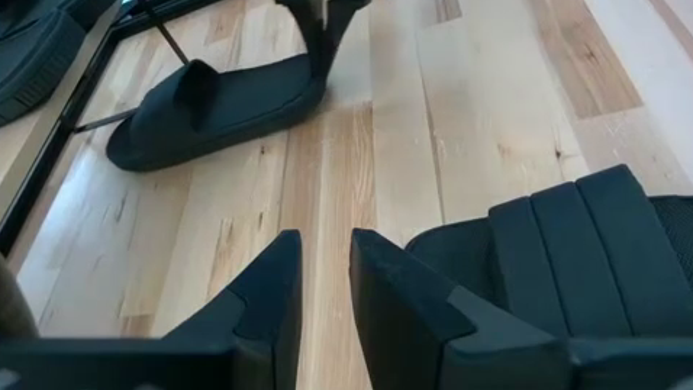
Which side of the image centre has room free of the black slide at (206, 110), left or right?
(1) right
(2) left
1
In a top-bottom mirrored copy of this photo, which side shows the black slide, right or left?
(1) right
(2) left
2
